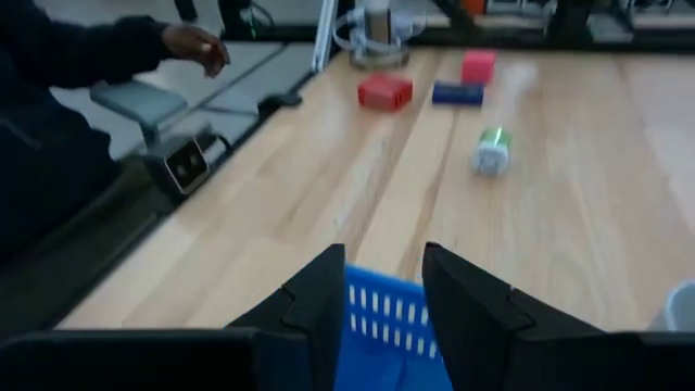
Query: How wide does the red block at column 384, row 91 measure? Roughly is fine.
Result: 68 mm
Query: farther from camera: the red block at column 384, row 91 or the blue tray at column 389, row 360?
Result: the red block
